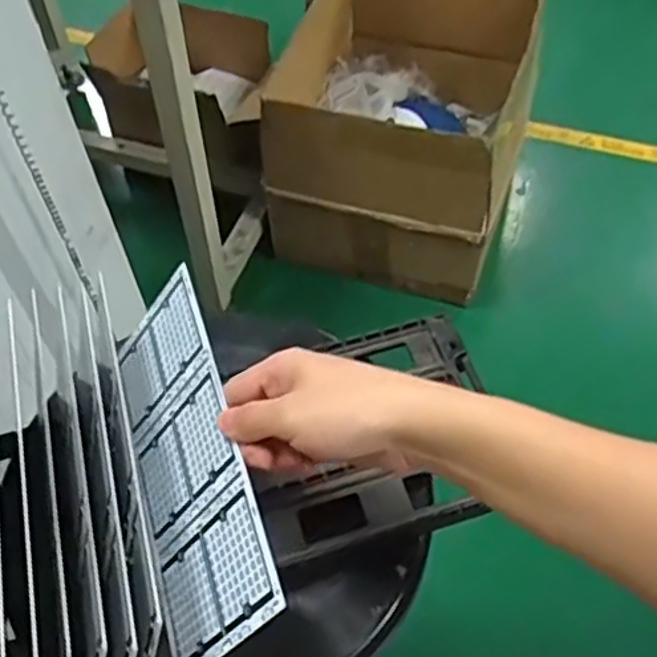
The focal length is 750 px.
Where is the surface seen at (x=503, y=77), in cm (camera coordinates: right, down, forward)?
(36.7, -52.6, 156.5)

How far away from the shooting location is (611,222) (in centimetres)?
161.3

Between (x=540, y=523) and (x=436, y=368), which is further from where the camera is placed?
(x=436, y=368)

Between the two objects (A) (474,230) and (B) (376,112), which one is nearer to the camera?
(A) (474,230)

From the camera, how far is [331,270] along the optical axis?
4.885 ft

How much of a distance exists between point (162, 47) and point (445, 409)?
2.378 ft

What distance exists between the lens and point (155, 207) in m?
1.75

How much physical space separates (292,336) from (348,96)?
3.236 feet

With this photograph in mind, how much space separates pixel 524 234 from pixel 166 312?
4.188ft

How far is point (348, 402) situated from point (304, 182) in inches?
38.42

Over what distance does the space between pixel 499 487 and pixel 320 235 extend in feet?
3.54

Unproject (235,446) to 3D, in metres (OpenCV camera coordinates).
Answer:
(-0.054, 0.069, 0.442)

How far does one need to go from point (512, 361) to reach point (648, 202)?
478 mm

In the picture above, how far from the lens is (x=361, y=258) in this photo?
1432 millimetres

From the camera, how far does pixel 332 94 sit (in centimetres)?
152.1

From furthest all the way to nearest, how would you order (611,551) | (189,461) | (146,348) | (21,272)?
(21,272) > (146,348) > (189,461) > (611,551)

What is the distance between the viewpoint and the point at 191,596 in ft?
1.50

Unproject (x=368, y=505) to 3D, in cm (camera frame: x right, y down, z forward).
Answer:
(2.8, 12.3, 52.8)

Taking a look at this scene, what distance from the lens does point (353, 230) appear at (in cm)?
138.3

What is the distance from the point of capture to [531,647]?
3.060 feet

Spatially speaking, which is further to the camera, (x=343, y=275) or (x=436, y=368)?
(x=343, y=275)

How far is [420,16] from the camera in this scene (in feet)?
5.22

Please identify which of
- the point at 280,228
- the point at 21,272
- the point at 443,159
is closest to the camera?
the point at 21,272
